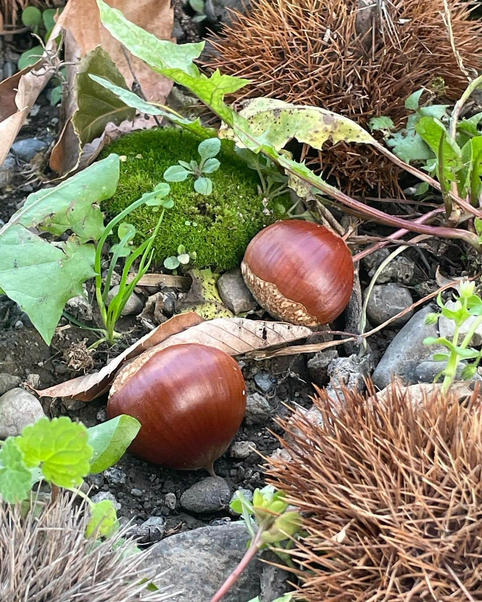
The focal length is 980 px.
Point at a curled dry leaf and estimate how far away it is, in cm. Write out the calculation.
Position in the image: (182, 333)
Endpoints: (35, 391), (308, 328)
Size in the image = sqrt((308 - 35)^2 + (391 - 328)^2) = 280 px
Physical size: about 7.1 cm
Distance from the camera = focal length * physical size / size in the image = 980 * 7.1 / 280 = 24.9 cm
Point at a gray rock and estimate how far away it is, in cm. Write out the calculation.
Position in the image: (406, 351)
Endpoints: (381, 388), (435, 308)
Size in the image = sqrt((435 - 381)^2 + (388 - 308)^2) = 97 px
Physical size: about 2.5 cm
Distance from the camera = focal length * physical size / size in the image = 980 * 2.5 / 97 = 25.3 cm
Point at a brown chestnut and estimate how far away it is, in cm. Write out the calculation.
Position in the image: (180, 404)
Endpoints: (110, 397), (244, 409)
Size in the image = sqrt((244 - 110)^2 + (409 - 397)^2) = 135 px
Physical size: about 3.2 cm
Distance from the camera = focal length * physical size / size in the image = 980 * 3.2 / 135 = 23.2 cm
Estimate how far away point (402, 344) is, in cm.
25.4
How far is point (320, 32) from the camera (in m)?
0.27
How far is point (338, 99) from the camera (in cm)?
26.9
